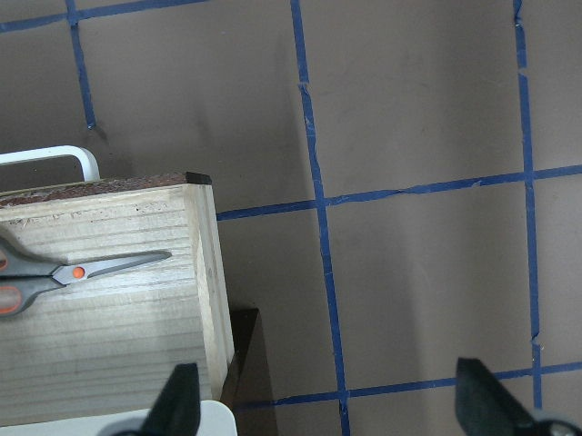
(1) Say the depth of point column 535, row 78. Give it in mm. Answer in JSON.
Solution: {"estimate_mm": 463}
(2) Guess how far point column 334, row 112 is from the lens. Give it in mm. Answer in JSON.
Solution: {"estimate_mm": 471}
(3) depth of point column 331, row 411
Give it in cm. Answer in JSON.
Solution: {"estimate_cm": 52.3}
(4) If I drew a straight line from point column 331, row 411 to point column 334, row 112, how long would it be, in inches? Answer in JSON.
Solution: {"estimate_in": 14.2}
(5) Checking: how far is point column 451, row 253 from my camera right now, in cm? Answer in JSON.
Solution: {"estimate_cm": 49.3}
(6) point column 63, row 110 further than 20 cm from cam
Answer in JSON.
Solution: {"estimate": true}
